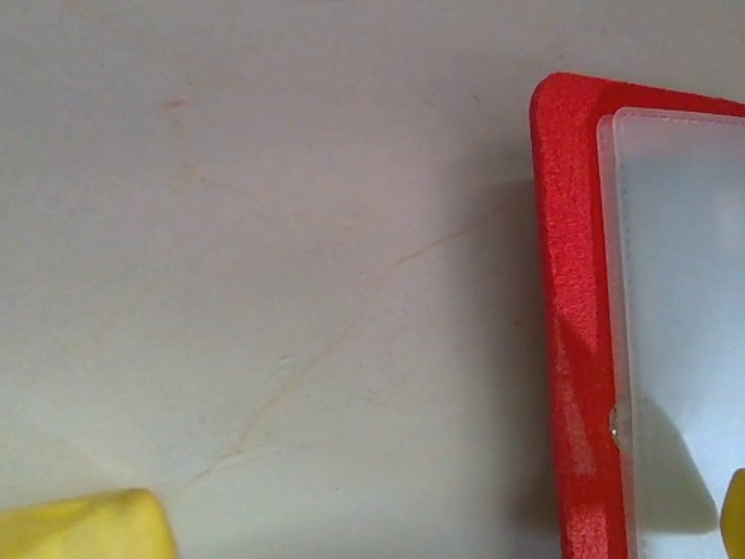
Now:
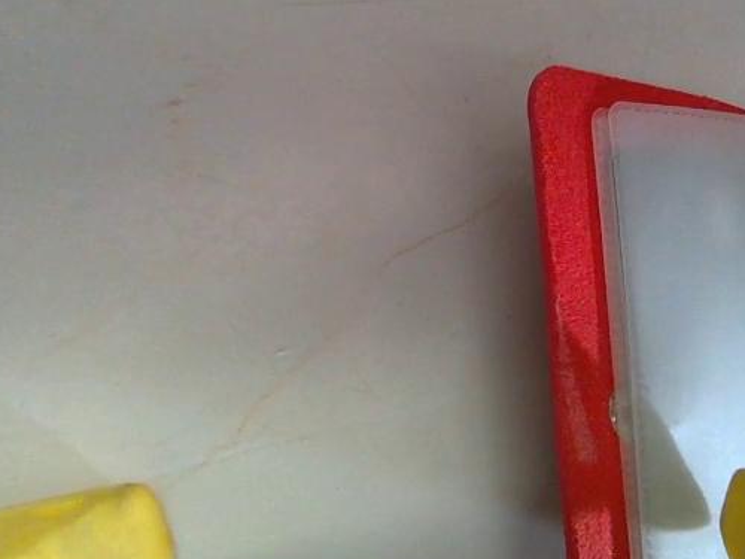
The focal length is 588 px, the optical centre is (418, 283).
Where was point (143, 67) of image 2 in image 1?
[145, 69]
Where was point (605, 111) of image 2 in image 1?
[610, 117]
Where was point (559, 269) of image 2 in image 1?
[559, 280]
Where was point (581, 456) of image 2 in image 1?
[579, 469]
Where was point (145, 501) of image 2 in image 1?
[148, 507]
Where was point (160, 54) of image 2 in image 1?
[161, 55]
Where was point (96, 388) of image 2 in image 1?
[99, 393]
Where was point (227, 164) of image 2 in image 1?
[229, 168]
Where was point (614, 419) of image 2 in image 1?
[615, 432]
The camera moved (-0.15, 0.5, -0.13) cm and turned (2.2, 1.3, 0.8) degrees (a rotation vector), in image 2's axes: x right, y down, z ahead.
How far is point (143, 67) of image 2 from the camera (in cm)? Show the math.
Match in image 1: (145, 69)
Lens distortion: small
With the camera's turn undone = (145, 69) rotated by (-2.2, -1.3, -0.8) degrees = (129, 96)
Disparity in y = 96 - 67 = 29 px
Pixels from centre = 96 - 283 = -187 px
Depth = (focal length · move down - pixels from centre · move ahead) / disparity = (588 · 0.5 - (-187) · (-0.13)) / 29 = (294 - 24.31) / 29 = 269.69 / 29 = 9.3 cm
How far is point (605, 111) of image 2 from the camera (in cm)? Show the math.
Match in image 1: (610, 117)
Lens distortion: small
With the camera's turn undone = (610, 117) rotated by (-2.2, -1.3, -0.8) degrees = (591, 140)
Disparity in y = 140 - 111 = 29 px
Pixels from centre = 140 - 283 = -143 px
Depth = (focal length · move down - pixels from centre · move ahead) / disparity = (588 · 0.5 - (-143) · (-0.13)) / 29 = (294 - 18.59) / 29 = 275.41 / 29 = 9.5 cm
